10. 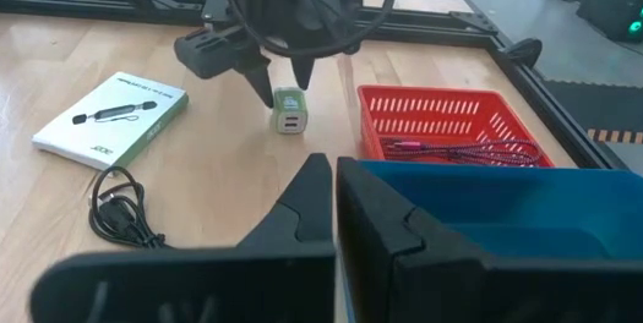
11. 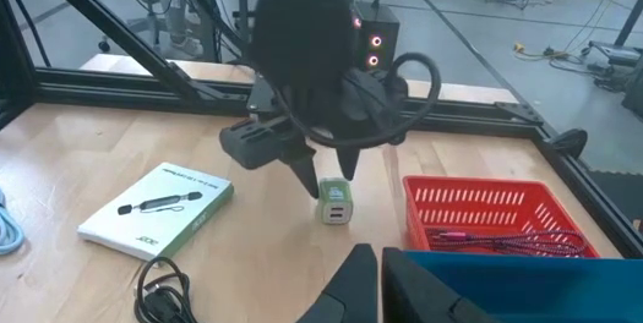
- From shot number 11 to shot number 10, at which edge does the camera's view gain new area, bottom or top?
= bottom
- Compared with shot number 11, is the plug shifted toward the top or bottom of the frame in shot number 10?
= top
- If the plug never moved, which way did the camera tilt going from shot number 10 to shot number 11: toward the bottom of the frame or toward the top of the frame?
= toward the top of the frame
